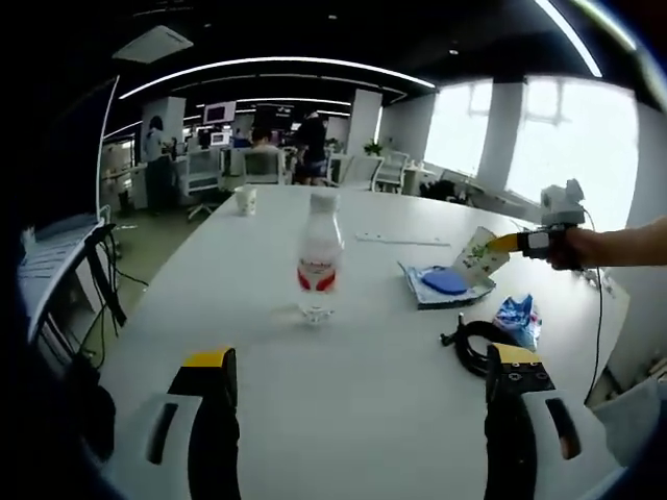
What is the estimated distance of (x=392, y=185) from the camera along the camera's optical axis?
3.395 meters

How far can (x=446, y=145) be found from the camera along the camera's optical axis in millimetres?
3544

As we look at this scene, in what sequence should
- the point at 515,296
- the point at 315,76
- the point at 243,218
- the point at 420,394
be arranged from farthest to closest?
the point at 315,76 > the point at 243,218 > the point at 515,296 > the point at 420,394

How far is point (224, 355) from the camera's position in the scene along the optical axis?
0.286 ft

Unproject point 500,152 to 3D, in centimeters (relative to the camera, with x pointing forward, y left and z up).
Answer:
(233.5, -205.3, 145.4)

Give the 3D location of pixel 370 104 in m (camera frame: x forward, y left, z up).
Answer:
(4.714, -0.419, 3.919)

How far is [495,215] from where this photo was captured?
1261mm

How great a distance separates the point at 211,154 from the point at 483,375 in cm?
297.7

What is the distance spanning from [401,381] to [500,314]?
24.9 centimetres

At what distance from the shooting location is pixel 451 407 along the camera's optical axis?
0.645ft

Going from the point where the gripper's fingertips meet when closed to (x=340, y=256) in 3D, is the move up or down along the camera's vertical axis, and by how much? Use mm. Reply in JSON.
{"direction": "up", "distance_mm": 50}

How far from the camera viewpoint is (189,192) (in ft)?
6.683

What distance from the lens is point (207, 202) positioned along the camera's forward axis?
2349 mm

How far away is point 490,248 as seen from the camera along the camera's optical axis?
280mm

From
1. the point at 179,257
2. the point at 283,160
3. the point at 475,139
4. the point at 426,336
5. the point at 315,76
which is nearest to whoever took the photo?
the point at 426,336

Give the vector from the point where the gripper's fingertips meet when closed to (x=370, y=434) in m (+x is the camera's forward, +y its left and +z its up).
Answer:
(0.043, -0.019, -0.128)

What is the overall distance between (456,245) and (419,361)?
47.8cm

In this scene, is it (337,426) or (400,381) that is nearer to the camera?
(337,426)

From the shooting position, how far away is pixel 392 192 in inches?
136.76

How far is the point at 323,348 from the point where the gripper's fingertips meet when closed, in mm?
157

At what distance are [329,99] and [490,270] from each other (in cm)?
617.9

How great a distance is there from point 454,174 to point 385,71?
2.580 metres

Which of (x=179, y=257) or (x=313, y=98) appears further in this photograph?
(x=313, y=98)

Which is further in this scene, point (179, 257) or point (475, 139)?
point (475, 139)

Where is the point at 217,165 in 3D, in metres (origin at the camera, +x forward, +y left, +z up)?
(2.155, 1.681, 1.120)

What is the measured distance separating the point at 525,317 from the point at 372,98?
6.039m

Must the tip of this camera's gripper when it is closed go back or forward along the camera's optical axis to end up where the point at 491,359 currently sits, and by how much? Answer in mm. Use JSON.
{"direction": "back", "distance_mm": 36}
